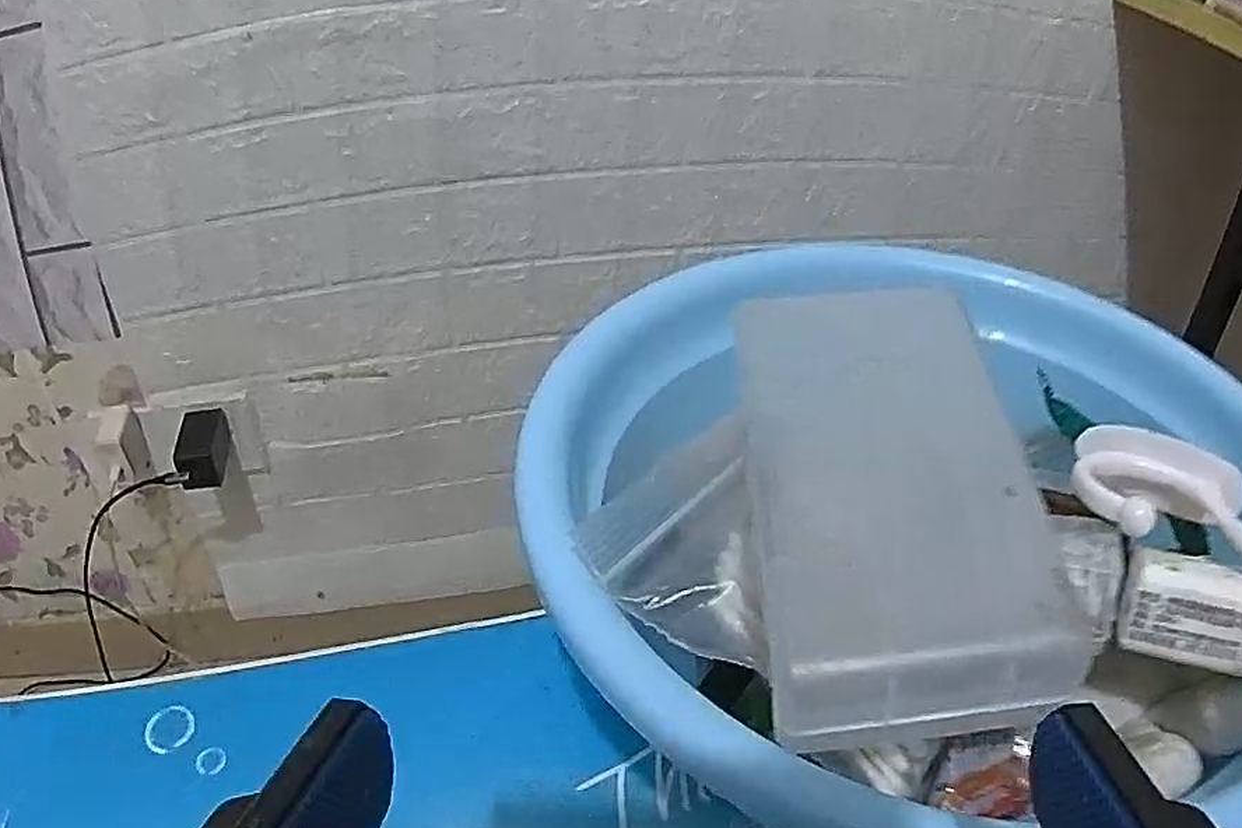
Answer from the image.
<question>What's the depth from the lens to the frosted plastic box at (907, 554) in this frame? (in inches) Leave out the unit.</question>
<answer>6</answer>
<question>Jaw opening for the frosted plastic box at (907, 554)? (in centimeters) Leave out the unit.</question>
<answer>6</answer>
